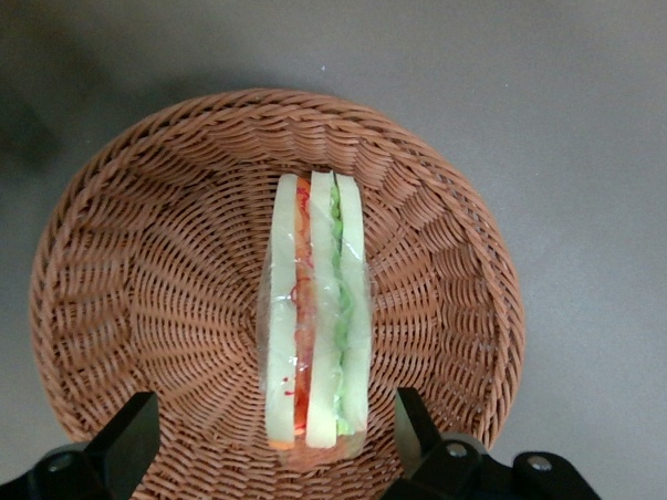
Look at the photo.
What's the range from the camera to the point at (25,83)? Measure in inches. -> Its depth is about 11.0 inches.
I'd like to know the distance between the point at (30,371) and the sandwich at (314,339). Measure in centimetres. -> It's about 25.7 centimetres.
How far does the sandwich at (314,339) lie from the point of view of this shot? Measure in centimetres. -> I'd say 19.3 centimetres.
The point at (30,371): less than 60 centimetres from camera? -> yes
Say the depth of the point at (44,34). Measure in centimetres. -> About 27.4 centimetres.
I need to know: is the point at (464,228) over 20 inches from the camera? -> no
